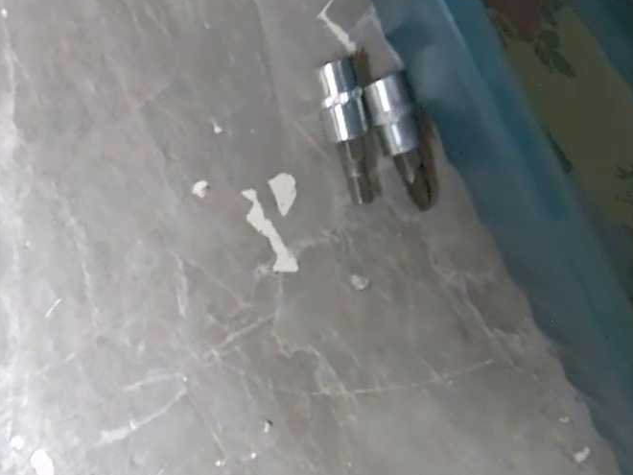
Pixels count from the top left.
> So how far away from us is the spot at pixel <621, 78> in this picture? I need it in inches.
The z-distance from the camera to the spot at pixel <621, 78> is 7.3 in.
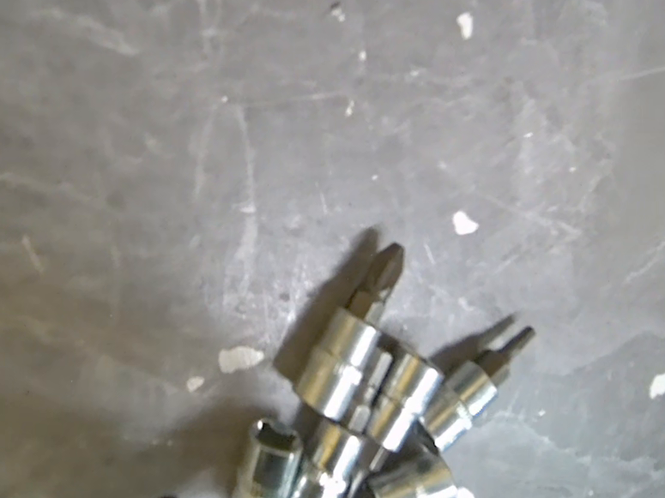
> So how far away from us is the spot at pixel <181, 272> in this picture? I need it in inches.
The z-distance from the camera to the spot at pixel <181, 272> is 4.0 in.
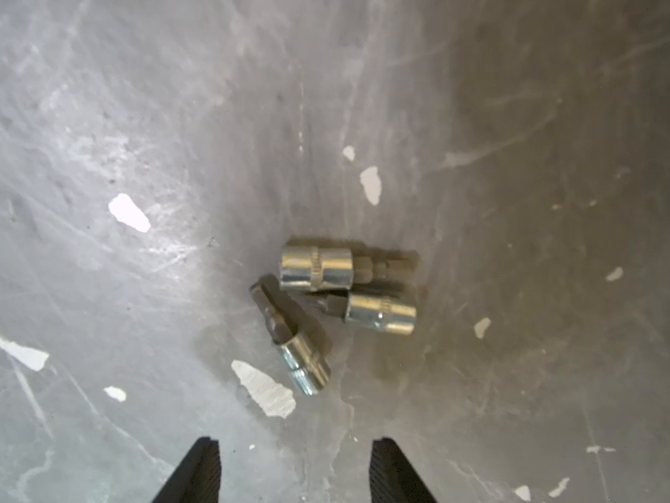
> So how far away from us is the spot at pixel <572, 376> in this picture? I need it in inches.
The z-distance from the camera to the spot at pixel <572, 376> is 5.0 in.
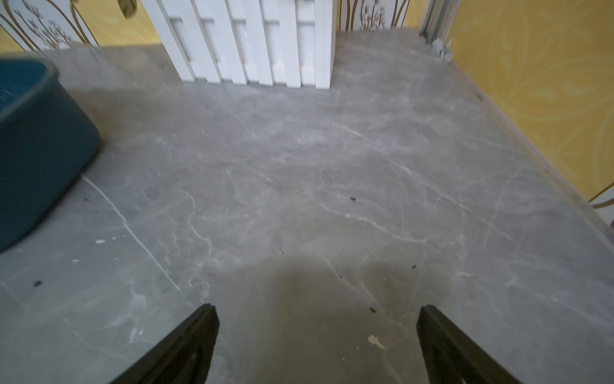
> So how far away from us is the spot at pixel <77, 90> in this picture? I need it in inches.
The z-distance from the camera to the spot at pixel <77, 90> is 11.2 in.
